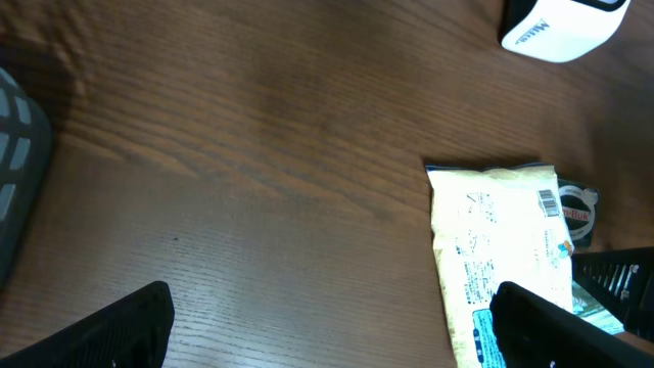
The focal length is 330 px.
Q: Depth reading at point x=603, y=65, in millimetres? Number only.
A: 366
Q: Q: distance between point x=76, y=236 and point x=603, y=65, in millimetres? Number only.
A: 548
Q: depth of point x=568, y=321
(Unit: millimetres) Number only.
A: 71
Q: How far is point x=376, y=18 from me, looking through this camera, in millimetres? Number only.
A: 315
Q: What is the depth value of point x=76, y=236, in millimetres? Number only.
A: 266
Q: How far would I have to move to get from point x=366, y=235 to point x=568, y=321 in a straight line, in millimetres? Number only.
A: 243
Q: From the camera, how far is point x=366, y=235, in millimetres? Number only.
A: 312
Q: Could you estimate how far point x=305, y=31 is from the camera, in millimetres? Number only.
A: 302
